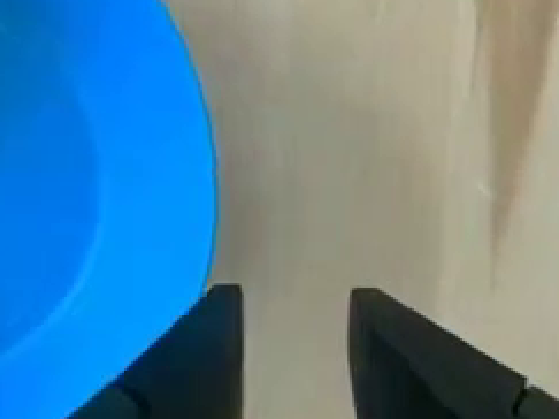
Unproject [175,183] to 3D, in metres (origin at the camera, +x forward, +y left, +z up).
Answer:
(0.141, 0.020, 0.005)

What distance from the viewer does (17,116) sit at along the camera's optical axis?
162 millimetres

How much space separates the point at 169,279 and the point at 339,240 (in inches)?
2.35

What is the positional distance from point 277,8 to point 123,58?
5.1 centimetres

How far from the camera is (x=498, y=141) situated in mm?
202

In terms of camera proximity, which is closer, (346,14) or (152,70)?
(152,70)

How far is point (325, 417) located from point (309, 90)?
0.275 ft

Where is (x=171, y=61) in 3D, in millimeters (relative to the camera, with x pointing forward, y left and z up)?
(129, 19, 26)

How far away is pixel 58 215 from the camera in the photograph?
0.17m

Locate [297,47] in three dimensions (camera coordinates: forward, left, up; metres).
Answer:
(0.182, -0.004, 0.040)

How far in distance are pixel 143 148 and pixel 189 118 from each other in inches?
0.93

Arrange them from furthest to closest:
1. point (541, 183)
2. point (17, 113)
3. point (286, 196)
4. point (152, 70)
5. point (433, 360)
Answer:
point (541, 183) → point (286, 196) → point (17, 113) → point (152, 70) → point (433, 360)

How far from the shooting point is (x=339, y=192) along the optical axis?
0.19m

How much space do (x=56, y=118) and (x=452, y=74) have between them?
101mm

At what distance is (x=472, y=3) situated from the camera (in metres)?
0.20

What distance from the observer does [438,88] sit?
19.5cm

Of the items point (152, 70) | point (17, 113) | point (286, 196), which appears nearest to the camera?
point (152, 70)

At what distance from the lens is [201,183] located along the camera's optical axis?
13.2cm

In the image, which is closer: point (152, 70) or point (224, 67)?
point (152, 70)

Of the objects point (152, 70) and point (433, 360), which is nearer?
point (433, 360)

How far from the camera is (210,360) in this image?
0.261ft

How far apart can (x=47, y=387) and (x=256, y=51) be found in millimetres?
90

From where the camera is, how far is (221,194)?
0.591 ft
